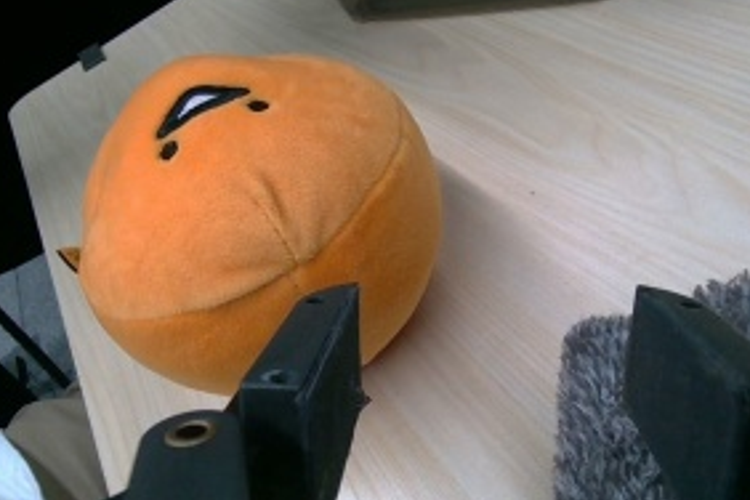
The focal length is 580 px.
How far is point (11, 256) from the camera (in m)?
1.15
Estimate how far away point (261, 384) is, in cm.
7.0
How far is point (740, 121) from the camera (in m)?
0.23
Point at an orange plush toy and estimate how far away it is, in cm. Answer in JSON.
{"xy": [264, 200], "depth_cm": 14.7}
